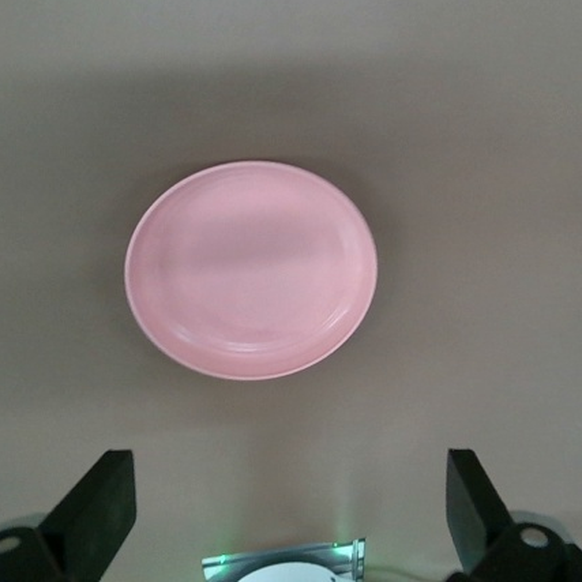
<question>side-to-side offset of the pink plate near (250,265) from fingertips</question>
<answer>5.3cm to the left</answer>
<question>remaining fingertip advance to the pink plate?</question>
<answer>approximately 27.7cm</answer>
<question>up or down, end-effector frame, gripper line to the pink plate, how far</question>
<answer>3.5cm up</answer>
